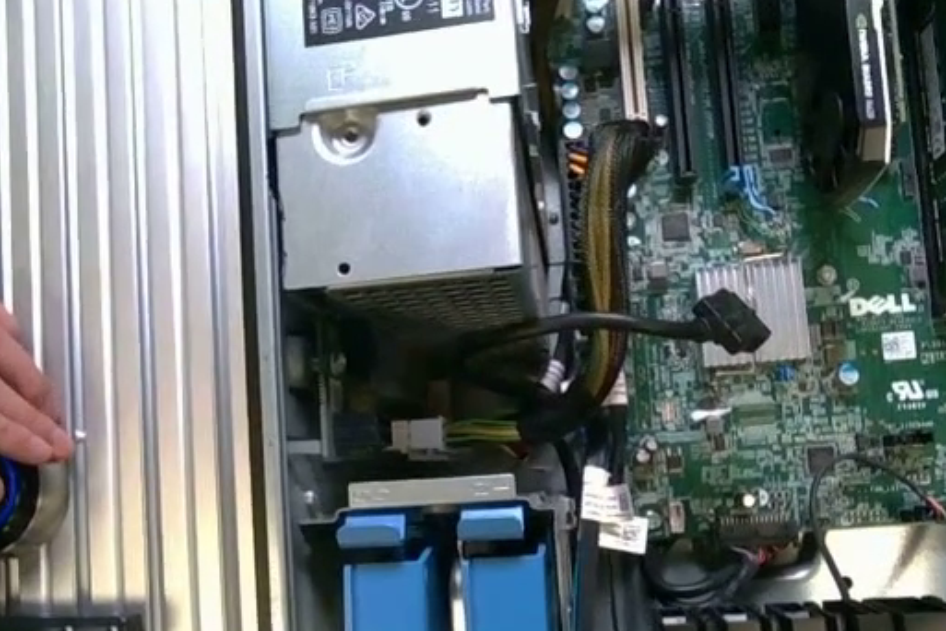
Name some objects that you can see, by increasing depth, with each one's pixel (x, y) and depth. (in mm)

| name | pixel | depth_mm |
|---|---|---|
| black power connector | [733, 325] | 245 |
| silver heatsink | [775, 288] | 305 |

